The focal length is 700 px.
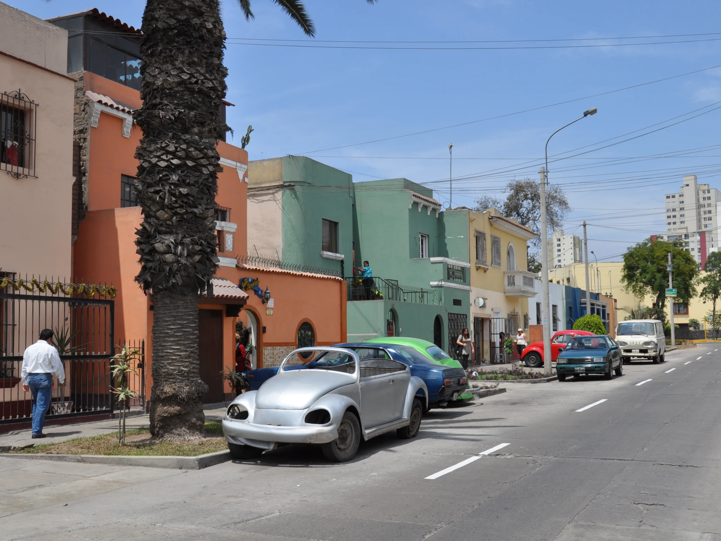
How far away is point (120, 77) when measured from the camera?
20.0 m

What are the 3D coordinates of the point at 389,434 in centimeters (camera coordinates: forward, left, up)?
(1216, -50, -284)

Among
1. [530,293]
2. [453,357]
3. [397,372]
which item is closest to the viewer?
[397,372]

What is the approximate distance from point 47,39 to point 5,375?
7.50 metres

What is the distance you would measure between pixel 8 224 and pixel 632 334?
28.6 meters

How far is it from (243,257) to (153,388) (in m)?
9.48

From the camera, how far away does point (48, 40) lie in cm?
1563

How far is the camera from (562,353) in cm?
2502

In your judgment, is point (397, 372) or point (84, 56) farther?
point (84, 56)

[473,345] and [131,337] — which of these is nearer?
[131,337]

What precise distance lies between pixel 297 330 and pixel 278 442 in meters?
12.3

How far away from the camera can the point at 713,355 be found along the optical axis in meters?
39.9

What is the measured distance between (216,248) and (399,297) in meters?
20.2

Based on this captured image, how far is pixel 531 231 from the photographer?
4496 centimetres

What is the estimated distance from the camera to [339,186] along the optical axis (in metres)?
29.7

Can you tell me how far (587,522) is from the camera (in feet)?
20.8

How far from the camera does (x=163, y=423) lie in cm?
1079

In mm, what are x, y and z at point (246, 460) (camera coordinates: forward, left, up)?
(9948, 1604, -2671)

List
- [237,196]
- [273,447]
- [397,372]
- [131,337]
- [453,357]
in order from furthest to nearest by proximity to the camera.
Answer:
1. [453,357]
2. [237,196]
3. [131,337]
4. [397,372]
5. [273,447]

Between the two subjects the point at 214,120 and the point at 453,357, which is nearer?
the point at 214,120

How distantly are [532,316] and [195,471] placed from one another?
3817cm

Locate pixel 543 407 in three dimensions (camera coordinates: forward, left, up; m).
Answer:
(16.21, -4.24, -3.18)

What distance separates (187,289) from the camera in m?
11.1
